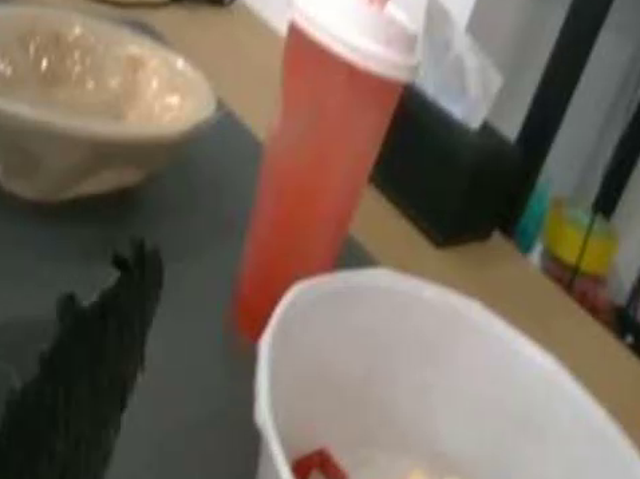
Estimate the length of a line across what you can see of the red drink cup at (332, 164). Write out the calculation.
Physical size ≈ 6.8 cm
Endpoints: (264, 152), (370, 172)
Size in pixels = √((370 − 264)² + (172 − 152)²) = 108 px
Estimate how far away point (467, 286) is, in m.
0.693
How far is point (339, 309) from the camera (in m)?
0.380
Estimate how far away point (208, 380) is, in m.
0.430
